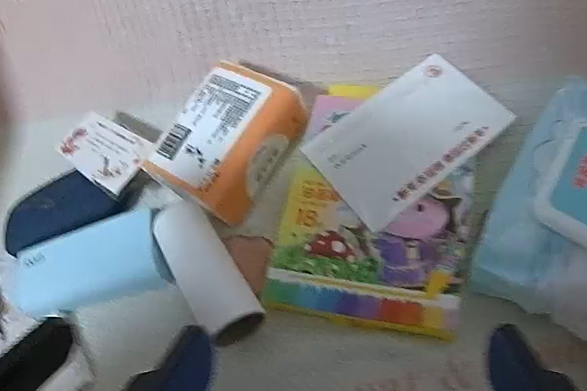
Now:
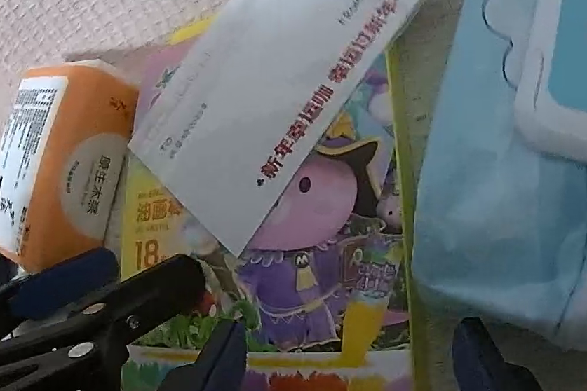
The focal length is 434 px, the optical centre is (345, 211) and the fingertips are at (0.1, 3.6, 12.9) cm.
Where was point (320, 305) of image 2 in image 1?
[418, 267]
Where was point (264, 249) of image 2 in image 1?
[391, 233]
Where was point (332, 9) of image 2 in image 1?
[450, 121]
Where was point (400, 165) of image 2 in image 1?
[471, 212]
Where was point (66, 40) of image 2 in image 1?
[247, 51]
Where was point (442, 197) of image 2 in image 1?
[495, 230]
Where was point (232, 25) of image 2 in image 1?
[386, 104]
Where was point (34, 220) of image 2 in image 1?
[224, 171]
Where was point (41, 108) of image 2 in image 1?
[242, 99]
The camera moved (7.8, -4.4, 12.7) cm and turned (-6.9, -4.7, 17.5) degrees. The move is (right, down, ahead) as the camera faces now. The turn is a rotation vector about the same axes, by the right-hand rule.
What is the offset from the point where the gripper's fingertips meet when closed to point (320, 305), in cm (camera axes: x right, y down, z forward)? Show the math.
In image 1: (418, 267)
Lens distortion: small
With the camera's turn undone = (418, 267) rotated by (6.9, 4.7, -17.5) degrees = (460, 185)
Disparity in x = 460 - 320 = 140 px
Pixels from centre = 460 - 345 = 115 px
Depth = (focal length × move right - pixels from centre × move ahead) / disparity = (434 × 7.8 - 115 × 12.7) / 140 = (3385.2 - 1460.5) / 140 = 1924.7 / 140 = 13.7 cm
Right of the camera = (x - centre x) × depth / focal length = (320 - 345) × 13.7 / 434 = -0.8 cm
Down from the camera = (y - centre y) × depth / focal length = (305 - 211) × 13.7 / 434 = 3.0 cm
Offset = (right, down, depth) - fingertips = (-0.8, 3.0, 13.7) - (0.1, 3.6, 12.9) = (-0.9, -0.6, 0.8) cm
Between the fingers? maybe
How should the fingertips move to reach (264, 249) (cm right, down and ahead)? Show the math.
In image 1: (391, 233)
Lens distortion: small
With the camera's turn undone = (391, 233) rotated by (6.9, 4.7, -17.5) degrees = (424, 161)
Disparity in x = 424 - 264 = 160 px
Pixels from centre = 424 - 345 = 79 px
Depth = (focal length × move right - pixels from centre × move ahead) / disparity = (434 × 7.8 - 79 × 12.7) / 160 = (3385.2 - 1003.3) / 160 = 2381.9 / 160 = 14.9 cm
Right of the camera = (x - centre x) × depth / focal length = (264 - 345) × 14.9 / 434 = -2.8 cm
Down from the camera = (y - centre y) × depth / focal length = (249 - 211) × 14.9 / 434 = 1.3 cm
Offset = (right, down, depth) - fingertips = (-2.8, 1.3, 14.9) - (0.1, 3.6, 12.9) = (-2.9, -2.3, 2.0) cm
Between the fingers? no
